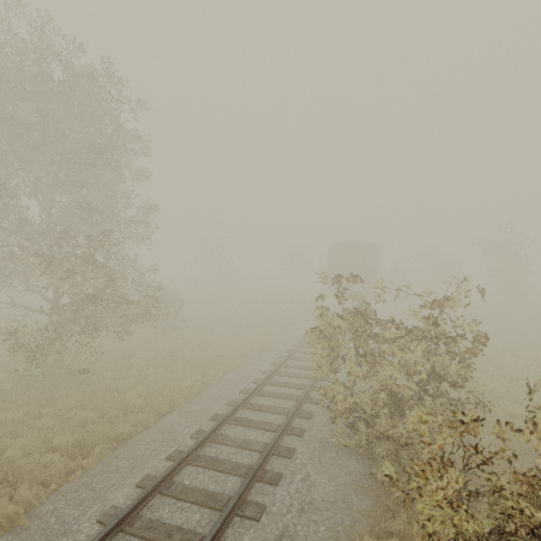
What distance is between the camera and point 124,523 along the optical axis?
5754 millimetres

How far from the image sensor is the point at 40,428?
10.1 metres

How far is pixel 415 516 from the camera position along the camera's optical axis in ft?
22.6

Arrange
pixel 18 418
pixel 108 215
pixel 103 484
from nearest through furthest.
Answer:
pixel 103 484
pixel 18 418
pixel 108 215

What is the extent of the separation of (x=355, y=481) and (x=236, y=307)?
23.5 metres

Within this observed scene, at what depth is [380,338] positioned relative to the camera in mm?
8630

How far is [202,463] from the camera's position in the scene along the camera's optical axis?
764 cm

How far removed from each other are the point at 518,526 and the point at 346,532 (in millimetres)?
3903

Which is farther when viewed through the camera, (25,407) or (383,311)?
(383,311)

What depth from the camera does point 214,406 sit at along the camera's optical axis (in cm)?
1085

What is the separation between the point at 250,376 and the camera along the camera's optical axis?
1358 centimetres

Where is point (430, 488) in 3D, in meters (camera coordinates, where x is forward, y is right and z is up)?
(3.17, 1.30, -1.81)

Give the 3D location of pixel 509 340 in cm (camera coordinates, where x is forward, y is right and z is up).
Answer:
(2030, 1186, -363)

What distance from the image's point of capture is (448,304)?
314 inches

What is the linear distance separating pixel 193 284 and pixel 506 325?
89.9 feet

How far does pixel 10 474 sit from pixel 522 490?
8.89 metres

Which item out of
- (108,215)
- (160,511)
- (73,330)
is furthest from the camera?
(108,215)

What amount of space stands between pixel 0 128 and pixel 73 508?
12.5m

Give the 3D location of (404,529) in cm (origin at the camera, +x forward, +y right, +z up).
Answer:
(680, 237, -467)

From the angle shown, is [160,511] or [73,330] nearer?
[160,511]

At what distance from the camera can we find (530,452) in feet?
30.3

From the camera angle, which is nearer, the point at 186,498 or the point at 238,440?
the point at 186,498
